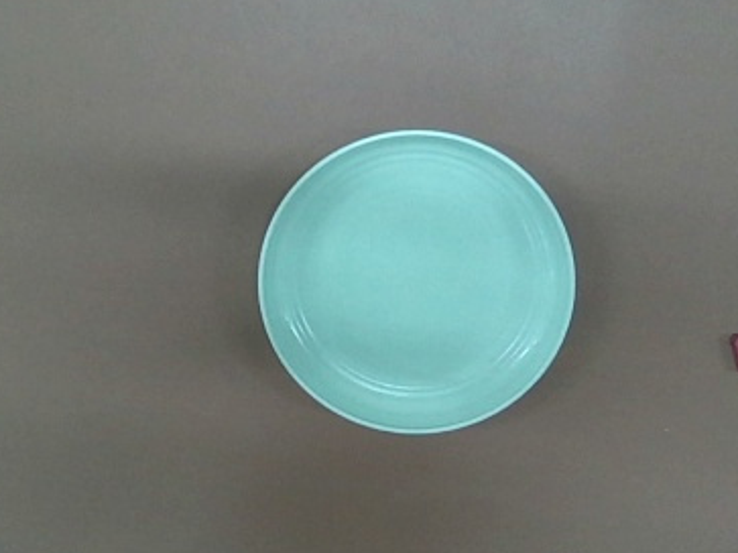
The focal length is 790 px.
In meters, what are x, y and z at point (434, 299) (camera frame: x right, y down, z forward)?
(0.043, 0.015, 0.515)

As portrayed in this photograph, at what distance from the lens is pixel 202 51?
484 millimetres

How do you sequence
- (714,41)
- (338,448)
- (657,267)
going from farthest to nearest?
1. (338,448)
2. (657,267)
3. (714,41)

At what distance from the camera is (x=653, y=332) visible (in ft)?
1.714

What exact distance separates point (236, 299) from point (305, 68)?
0.158m

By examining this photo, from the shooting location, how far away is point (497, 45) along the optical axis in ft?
1.566

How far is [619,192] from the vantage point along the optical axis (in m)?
0.498

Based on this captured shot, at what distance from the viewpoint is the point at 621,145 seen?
49.1 centimetres

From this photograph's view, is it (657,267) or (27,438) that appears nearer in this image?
(657,267)

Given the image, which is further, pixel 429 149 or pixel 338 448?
pixel 338 448

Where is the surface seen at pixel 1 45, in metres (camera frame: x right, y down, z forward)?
(-0.229, -0.144, 0.487)

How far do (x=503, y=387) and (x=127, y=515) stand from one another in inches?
11.41

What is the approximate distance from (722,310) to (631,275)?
6.6cm

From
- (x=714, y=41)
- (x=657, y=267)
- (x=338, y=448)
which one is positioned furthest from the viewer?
(x=338, y=448)

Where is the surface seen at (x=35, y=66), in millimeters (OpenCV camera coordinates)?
(-208, -132, 490)

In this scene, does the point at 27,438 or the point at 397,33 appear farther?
the point at 27,438

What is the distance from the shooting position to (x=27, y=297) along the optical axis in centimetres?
53.1

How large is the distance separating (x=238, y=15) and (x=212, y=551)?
1.240ft

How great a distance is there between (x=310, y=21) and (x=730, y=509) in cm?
44.0

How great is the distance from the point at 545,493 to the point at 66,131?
406mm

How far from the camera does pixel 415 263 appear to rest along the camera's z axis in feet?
1.669

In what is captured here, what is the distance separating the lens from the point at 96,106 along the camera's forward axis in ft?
1.625

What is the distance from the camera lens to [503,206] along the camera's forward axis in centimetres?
49.3
